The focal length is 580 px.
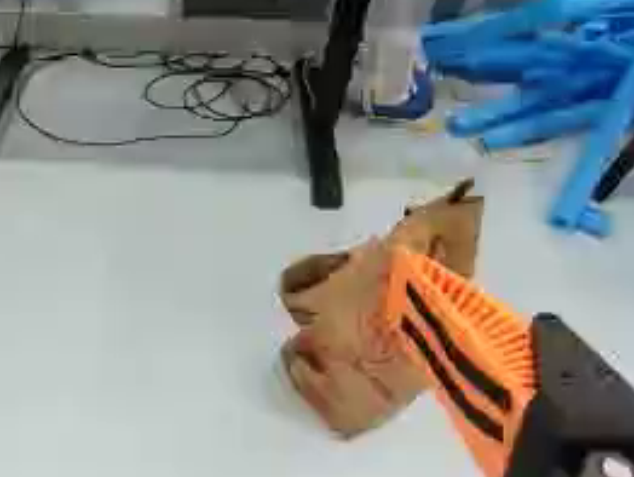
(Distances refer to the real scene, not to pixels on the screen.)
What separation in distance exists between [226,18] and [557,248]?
40.13 inches

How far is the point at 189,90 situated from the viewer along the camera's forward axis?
160.8 centimetres

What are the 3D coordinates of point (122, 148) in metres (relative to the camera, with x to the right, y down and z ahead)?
(-0.489, -0.221, 1.401)

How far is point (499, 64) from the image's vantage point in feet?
5.784

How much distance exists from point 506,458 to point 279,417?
3.173 ft

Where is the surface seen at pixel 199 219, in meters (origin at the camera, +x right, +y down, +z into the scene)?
(-0.265, -0.041, 1.309)

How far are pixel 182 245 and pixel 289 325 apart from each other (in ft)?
0.913

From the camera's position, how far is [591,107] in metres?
1.653

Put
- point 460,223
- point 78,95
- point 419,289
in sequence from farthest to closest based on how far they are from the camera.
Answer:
point 78,95 > point 460,223 > point 419,289

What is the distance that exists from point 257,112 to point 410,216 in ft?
2.391

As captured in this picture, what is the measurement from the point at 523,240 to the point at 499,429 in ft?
4.486

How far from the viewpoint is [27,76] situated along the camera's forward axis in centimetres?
151.5

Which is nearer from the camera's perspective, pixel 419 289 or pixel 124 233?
pixel 419 289

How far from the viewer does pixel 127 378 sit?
1041 millimetres

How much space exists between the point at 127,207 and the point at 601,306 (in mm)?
994

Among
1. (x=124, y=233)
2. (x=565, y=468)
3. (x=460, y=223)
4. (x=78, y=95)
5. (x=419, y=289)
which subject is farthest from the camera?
(x=78, y=95)

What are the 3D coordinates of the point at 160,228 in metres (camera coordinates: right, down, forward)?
(-0.345, -0.017, 1.268)

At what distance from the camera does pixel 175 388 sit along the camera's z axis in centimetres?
105.3

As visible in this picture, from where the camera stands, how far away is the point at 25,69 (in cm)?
153.6

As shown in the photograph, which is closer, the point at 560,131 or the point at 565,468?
the point at 565,468

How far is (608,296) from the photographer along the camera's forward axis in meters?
1.399

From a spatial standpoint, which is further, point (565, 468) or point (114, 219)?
point (114, 219)

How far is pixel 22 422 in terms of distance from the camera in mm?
948
